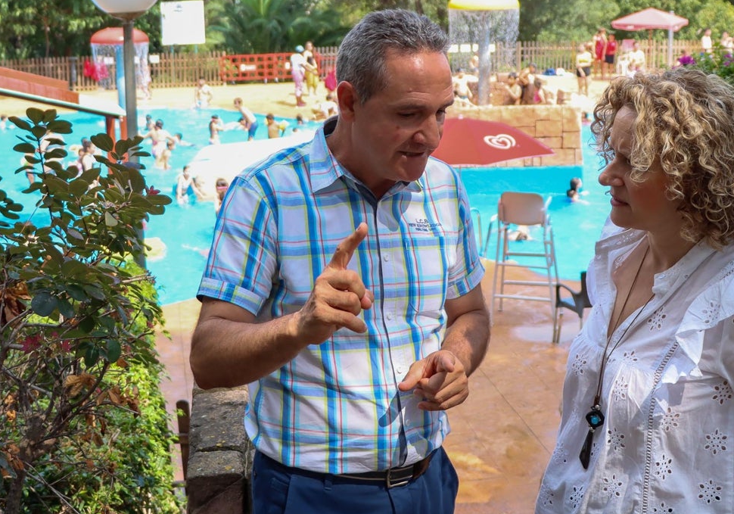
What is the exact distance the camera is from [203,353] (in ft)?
5.93

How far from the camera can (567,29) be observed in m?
40.8

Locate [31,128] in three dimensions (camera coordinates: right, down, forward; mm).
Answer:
(-839, -322, 2287)

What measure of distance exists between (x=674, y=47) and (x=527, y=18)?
8.92 metres

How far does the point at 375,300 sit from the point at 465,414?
4212 millimetres

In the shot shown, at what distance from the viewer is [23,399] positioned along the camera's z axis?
2.40 meters

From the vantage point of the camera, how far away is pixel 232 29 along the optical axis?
1374 inches

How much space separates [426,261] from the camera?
204 cm

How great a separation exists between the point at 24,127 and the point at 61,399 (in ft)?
2.43

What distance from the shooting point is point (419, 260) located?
2.03 m

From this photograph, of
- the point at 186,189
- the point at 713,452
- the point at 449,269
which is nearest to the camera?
the point at 713,452

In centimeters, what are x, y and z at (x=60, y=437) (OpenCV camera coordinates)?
(-81, 48, 241)

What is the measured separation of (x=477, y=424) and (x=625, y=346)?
405cm

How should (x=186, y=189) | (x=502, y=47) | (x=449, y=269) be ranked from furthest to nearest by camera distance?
(x=502, y=47) > (x=186, y=189) > (x=449, y=269)

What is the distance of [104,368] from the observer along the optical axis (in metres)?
2.29

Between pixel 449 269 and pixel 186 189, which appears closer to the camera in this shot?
pixel 449 269

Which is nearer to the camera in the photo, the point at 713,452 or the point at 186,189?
the point at 713,452

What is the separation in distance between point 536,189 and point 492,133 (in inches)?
366

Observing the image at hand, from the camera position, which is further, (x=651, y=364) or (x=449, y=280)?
(x=449, y=280)

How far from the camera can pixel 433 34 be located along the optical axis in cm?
191

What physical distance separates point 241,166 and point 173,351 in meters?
6.27

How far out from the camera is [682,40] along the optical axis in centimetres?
3658

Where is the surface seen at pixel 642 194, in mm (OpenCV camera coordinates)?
(536, -122, 1797)
